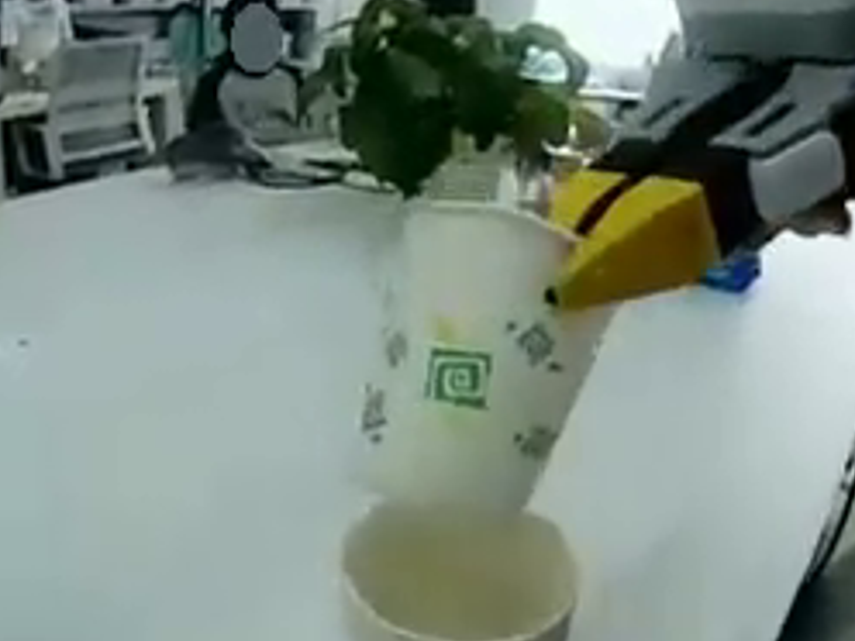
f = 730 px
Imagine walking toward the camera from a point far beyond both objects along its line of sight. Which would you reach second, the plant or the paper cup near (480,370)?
The paper cup.

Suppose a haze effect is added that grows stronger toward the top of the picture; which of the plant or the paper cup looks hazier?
The plant.

